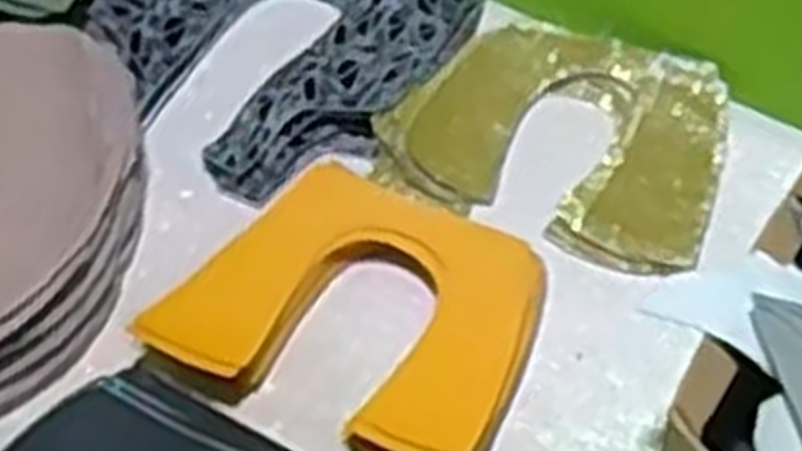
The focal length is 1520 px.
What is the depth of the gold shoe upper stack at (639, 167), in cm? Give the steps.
Opposite edges: (376, 119), (715, 201)
True size ≈ 17.7 cm
Size in pixels = √((715 - 376)² + (201 - 119)²) = 349 px
Distance from the camera = focal length × true size / size in pixels = 1520 × 17.7 / 349 = 77.1 cm
